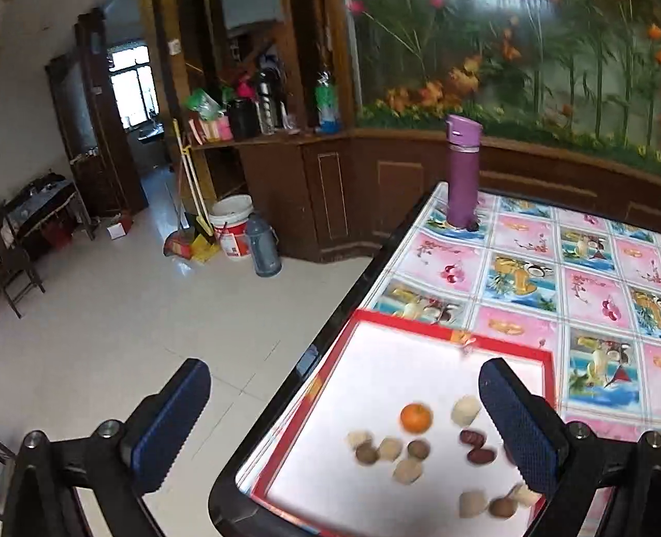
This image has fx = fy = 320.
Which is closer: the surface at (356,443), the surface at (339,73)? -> the surface at (356,443)
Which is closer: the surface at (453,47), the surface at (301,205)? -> the surface at (453,47)
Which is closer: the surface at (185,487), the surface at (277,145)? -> the surface at (185,487)
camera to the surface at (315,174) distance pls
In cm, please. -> 153 centimeters
